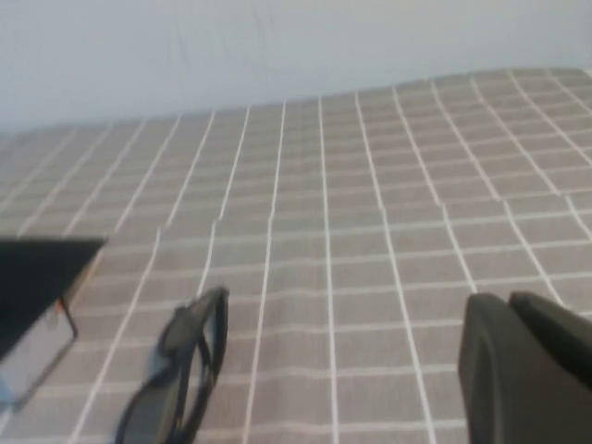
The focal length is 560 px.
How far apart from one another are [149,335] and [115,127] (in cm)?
49.2

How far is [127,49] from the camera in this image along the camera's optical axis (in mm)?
771

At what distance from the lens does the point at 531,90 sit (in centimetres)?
71.9

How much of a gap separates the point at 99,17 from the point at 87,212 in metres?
0.318

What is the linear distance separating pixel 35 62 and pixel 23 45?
0.025 metres

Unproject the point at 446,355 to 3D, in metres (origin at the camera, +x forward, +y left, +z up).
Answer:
(0.347, -0.093, -0.075)

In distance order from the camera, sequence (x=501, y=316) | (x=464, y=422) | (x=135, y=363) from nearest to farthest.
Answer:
(x=501, y=316) → (x=464, y=422) → (x=135, y=363)

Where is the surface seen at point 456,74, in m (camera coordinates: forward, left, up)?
(0.794, -0.228, 0.225)

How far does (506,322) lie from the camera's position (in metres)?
0.098

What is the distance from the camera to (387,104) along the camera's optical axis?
745 mm

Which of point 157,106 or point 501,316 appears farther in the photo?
point 157,106

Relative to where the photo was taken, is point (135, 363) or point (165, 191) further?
point (165, 191)

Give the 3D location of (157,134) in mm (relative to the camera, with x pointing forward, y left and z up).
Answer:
(756, 183, 134)

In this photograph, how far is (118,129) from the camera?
79.4 centimetres

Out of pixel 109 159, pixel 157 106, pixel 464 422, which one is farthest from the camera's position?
pixel 157 106

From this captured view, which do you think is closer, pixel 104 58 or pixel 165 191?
pixel 165 191

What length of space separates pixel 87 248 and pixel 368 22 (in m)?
0.512

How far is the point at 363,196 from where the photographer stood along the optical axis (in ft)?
1.754

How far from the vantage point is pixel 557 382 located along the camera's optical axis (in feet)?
0.249

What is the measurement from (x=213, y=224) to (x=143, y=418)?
8.92 inches

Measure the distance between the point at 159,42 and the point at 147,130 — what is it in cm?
12.0

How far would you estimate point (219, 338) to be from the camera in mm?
380

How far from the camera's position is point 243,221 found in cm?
51.9
